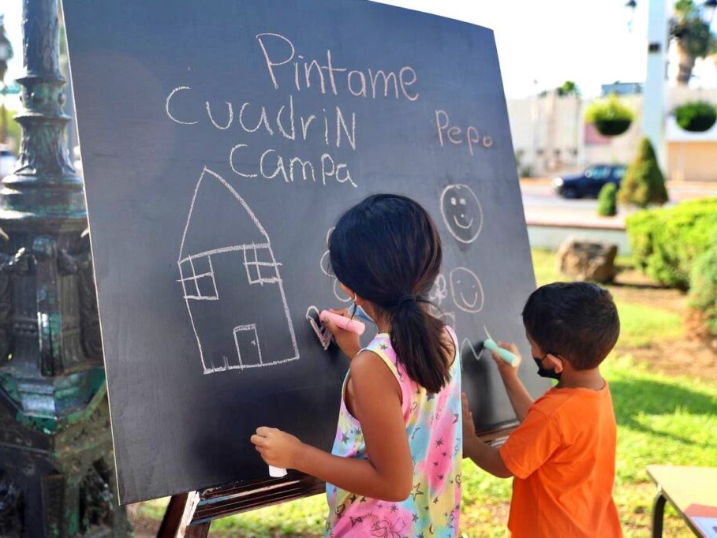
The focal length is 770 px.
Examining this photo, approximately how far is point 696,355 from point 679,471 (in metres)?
4.81

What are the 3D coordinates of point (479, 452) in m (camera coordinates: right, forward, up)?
(0.36, 2.30, -0.54)

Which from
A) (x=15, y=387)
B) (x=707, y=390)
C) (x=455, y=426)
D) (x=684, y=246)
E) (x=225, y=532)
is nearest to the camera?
(x=455, y=426)

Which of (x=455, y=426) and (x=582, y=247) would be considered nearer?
(x=455, y=426)

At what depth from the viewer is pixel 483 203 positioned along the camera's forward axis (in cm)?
298

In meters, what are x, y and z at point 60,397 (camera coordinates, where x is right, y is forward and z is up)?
(-1.08, 2.80, -0.47)

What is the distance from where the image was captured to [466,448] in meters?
2.34

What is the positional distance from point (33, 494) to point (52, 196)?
1.10m

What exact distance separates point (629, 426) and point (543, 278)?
5656 millimetres

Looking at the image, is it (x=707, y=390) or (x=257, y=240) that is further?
(x=707, y=390)

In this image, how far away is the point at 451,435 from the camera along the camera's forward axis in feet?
6.59

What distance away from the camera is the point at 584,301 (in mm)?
2174

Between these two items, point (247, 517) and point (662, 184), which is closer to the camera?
point (247, 517)

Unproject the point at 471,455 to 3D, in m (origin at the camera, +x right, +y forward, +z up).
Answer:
(0.34, 2.33, -0.56)

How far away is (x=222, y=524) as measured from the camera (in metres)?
3.88

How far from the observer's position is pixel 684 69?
1976 inches

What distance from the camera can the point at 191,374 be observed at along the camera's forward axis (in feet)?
6.54

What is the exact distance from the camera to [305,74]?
243 centimetres

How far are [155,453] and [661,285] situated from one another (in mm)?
10127

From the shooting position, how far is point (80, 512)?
2958 mm

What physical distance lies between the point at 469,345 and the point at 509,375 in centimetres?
19

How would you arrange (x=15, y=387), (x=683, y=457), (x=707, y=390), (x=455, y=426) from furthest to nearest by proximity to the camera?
(x=707, y=390) → (x=683, y=457) → (x=15, y=387) → (x=455, y=426)

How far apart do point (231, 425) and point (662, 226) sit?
890cm
